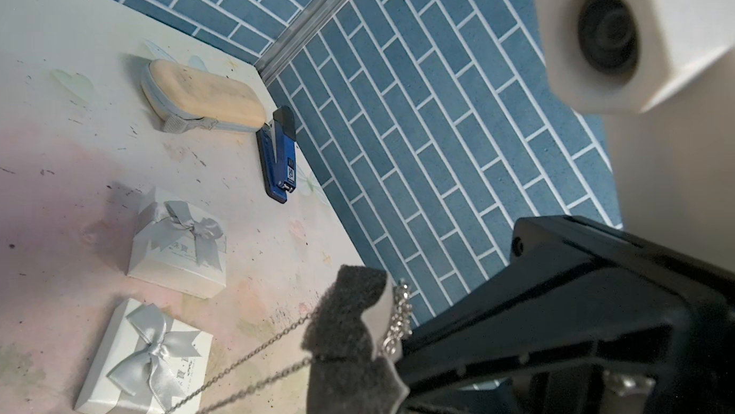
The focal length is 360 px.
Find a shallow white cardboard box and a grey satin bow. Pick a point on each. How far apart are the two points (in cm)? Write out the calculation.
Shallow white cardboard box: at (166, 266), depth: about 29.0 cm
Grey satin bow: at (177, 224), depth: about 31.0 cm
Gap in the image plane: about 3.2 cm
Depth gap = 31.0 - 29.0 = 2.0 cm
Total distance = sqrt(gap in the image plane^2 + depth gap^2) = sqrt(3.2^2 + 2.0^2) = 3.8 cm
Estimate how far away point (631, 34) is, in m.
0.07
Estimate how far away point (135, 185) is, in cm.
33.8
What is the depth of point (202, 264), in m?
0.31
